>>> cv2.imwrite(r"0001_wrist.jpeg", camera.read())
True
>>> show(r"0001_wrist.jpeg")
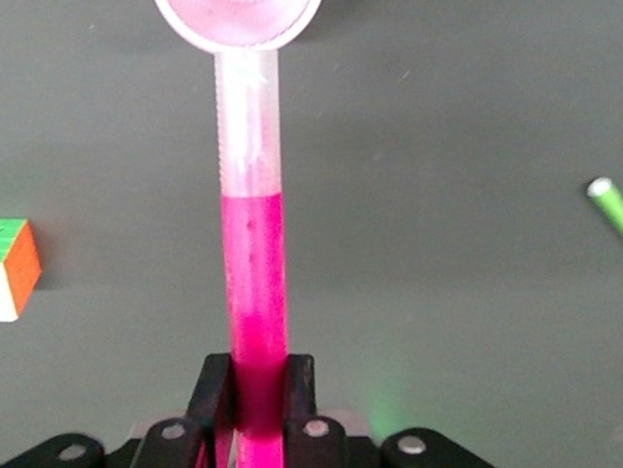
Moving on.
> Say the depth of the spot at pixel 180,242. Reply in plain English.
Roughly 498 mm.
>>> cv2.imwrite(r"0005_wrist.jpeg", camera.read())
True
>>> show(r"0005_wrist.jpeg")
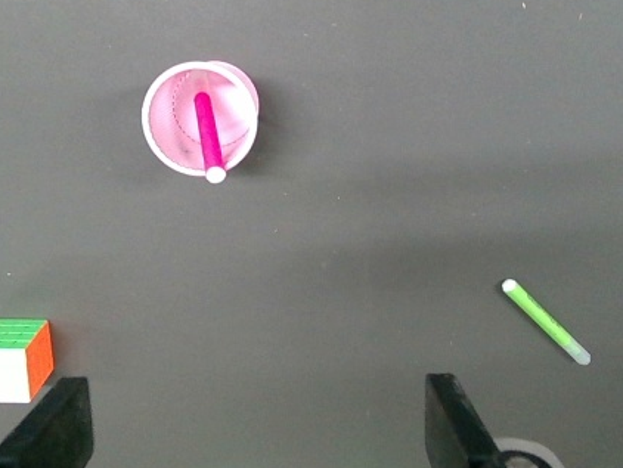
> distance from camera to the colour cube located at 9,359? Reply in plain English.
The camera is 547 mm from the colour cube located at 9,359.
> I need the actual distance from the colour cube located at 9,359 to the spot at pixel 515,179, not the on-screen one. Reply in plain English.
Roughly 522 mm in a straight line.
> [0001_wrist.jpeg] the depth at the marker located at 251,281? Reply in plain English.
Maybe 139 mm.
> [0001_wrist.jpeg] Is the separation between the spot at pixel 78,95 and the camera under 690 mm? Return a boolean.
true
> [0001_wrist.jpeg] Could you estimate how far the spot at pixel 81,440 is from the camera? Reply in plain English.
The depth is 115 mm.
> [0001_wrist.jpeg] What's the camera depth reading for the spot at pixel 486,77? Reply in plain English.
Around 426 mm.
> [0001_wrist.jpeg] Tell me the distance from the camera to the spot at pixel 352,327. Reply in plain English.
Roughly 572 mm from the viewpoint.
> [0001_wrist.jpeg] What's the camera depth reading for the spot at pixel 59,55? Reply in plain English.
I'd estimate 393 mm.
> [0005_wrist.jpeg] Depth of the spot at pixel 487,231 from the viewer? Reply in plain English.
It's about 585 mm away.
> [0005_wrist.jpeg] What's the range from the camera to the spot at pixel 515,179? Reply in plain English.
Around 568 mm.
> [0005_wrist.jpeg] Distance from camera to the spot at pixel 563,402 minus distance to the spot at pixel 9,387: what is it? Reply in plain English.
My estimate is 98 mm.
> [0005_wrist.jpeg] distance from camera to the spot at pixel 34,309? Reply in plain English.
Its depth is about 595 mm.
